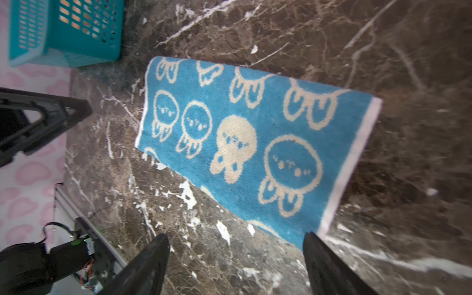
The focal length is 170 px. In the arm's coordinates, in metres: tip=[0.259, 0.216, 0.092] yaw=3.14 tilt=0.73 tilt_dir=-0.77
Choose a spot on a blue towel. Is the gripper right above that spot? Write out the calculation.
Blue towel: pixel (264, 136)
Where the gripper would land: (274, 206)
Error right in the picture ≈ -0.009 m
Error up in the picture ≈ 0.061 m
Picture right, in the arm's axes = (cos(yaw), sin(yaw)) = (cos(3.14), sin(3.14)) = (-1.000, 0.002)
Picture up, in the arm's axes = (-sin(yaw), cos(yaw)) = (-0.002, -1.000)
Move = error right * picture right + error up * picture up = -0.009 * (-1.000, 0.002) + 0.061 * (-0.002, -1.000) = (0.009, -0.061) m
New position = tip + move = (0.259, 0.216) + (0.009, -0.061) = (0.268, 0.155) m
Length of the move = sqrt(0.009^2 + (-0.061)^2) = 0.062 m
Lined up (within 0.02 m)? 0.062 >= 0.02, so no
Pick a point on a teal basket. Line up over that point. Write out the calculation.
Teal basket: pixel (63, 33)
Where the gripper would land: (274, 206)
Error right in the picture ≈ -0.283 m
Error up in the picture ≈ 0.209 m
Picture right, in the arm's axes = (cos(yaw), sin(yaw)) = (cos(3.14), sin(3.14)) = (-1.000, 0.002)
Picture up, in the arm's axes = (-sin(yaw), cos(yaw)) = (-0.002, -1.000)
Move = error right * picture right + error up * picture up = -0.283 * (-1.000, 0.002) + 0.209 * (-0.002, -1.000) = (0.283, -0.210) m
New position = tip + move = (0.259, 0.216) + (0.283, -0.210) = (0.542, 0.006) m
Length of the move = sqrt(0.283^2 + (-0.210)^2) = 0.352 m
Lined up before moving (within 0.02 m)? 0.352 >= 0.02, so no
